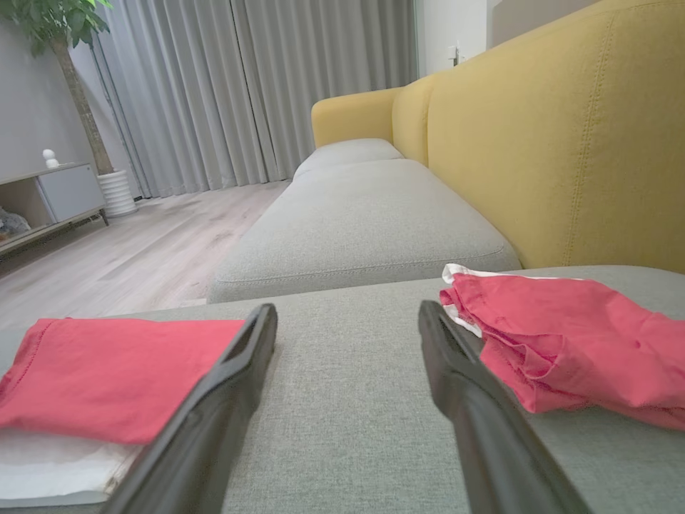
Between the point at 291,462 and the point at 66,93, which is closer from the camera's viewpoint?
the point at 291,462

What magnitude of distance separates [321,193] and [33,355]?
76.7 centimetres

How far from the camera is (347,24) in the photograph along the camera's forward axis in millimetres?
3207

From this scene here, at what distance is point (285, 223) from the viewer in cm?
76.8

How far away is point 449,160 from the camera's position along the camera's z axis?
1142mm

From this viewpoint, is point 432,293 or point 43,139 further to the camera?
point 43,139

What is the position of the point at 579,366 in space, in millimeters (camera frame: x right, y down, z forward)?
(131, 60, 186)

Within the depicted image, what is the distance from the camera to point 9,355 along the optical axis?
0.377m

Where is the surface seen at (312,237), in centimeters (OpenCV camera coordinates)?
(-5.6, -3.7, 66.9)

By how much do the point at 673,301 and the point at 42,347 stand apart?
0.574 meters

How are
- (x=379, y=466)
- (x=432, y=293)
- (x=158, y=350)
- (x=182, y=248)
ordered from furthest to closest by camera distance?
(x=182, y=248), (x=432, y=293), (x=158, y=350), (x=379, y=466)

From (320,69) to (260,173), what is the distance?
1.115 metres

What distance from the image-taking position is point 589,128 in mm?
467

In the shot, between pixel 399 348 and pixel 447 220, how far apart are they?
442mm

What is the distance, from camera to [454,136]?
3.530 ft

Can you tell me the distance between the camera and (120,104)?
3.467 m

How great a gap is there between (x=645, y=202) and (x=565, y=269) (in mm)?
160

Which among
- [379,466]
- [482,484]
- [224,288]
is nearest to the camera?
[482,484]

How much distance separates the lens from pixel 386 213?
72.3 centimetres

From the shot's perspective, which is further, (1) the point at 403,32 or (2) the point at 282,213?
(1) the point at 403,32

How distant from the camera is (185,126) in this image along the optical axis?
11.607ft

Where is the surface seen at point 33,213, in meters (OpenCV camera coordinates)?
(-2.024, -0.285, 2.268)

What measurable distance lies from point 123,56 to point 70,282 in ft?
8.731
